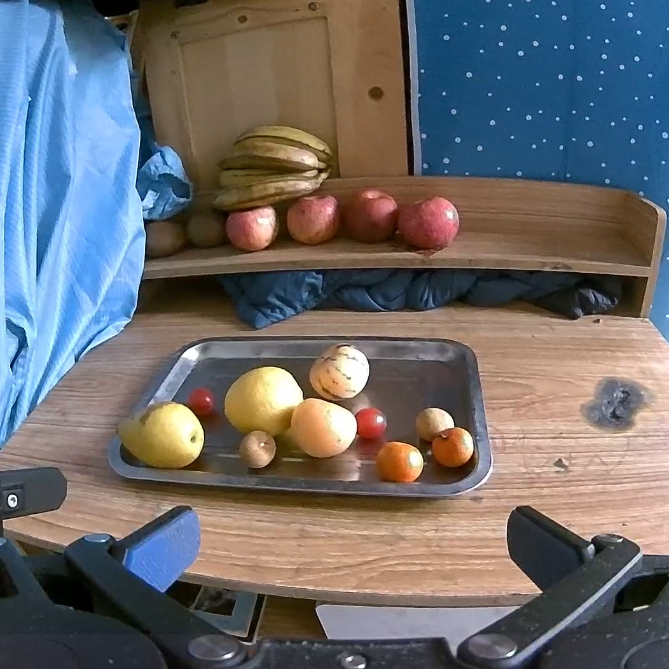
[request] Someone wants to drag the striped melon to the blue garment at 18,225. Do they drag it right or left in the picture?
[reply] left
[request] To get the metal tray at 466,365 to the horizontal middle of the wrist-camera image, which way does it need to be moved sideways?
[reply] left
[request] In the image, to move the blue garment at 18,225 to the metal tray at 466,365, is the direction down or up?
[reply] down
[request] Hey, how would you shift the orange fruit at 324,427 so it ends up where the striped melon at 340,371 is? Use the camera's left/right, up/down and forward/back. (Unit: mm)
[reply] right: 10; up: 42; forward: 51
